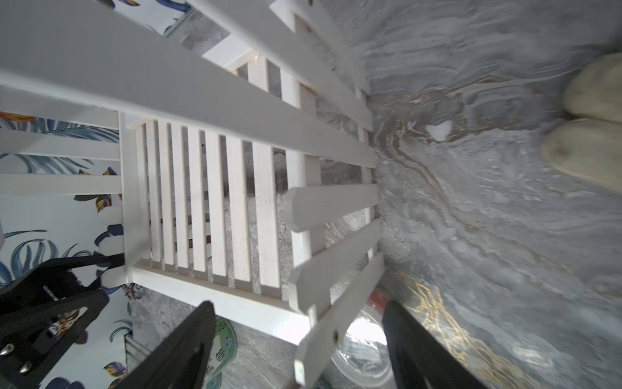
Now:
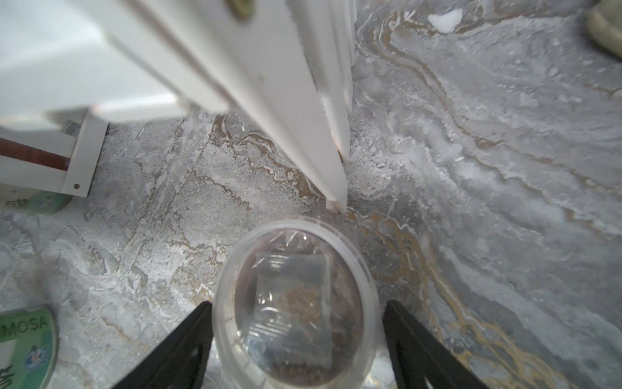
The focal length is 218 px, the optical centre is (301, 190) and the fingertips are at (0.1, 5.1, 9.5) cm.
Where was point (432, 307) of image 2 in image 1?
[442, 327]
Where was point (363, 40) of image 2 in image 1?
[379, 145]
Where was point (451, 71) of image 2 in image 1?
[446, 173]
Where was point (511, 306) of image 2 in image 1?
[489, 330]
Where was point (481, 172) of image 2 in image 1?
[469, 248]
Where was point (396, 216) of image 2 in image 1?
[416, 273]
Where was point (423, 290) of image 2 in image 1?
[436, 318]
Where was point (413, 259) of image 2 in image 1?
[428, 300]
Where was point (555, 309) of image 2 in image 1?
[516, 333]
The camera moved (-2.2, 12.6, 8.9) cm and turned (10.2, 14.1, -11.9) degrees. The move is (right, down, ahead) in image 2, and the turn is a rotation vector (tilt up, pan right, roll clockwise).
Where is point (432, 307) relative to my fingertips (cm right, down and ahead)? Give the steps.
Same point in image 1: (442, 327)
Lens distortion: small, but non-square pixels can throw off triangulation
Estimated depth ~ 12.6 cm
Right of the camera ~ 7.6 cm
Down from the camera ~ 6.3 cm
From the fingertips = (right, down, depth) - fingertips = (7.6, 6.3, 12.6) - (0.1, 5.1, 9.5) = (7.5, 1.2, 3.1) cm
Between the fingers? no
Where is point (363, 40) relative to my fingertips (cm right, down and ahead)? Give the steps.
Same point in image 1: (379, 145)
Lens distortion: small
With the camera's turn undone = (379, 145) rotated by (-10.2, -14.1, 11.9) degrees = (325, 196)
Parallax in y = 196 - 40 = 156 px
Pixels from centre = 196 - 190 = 6 px
Depth = (focal length * move down - pixels from centre * move ahead) / parallax = (218 * 12.6 - 6 * 8.9) / 156 = (2746.8 - 53.4) / 156 = 2693.4 / 156 = 17.3 cm
Right of the camera ~ 5.0 cm
Down from the camera ~ -11.1 cm
From the fingertips = (right, down, depth) - fingertips = (5.0, -11.1, 17.3) - (0.1, 5.1, 9.5) = (4.9, -16.2, 7.8) cm
Between the fingers? no
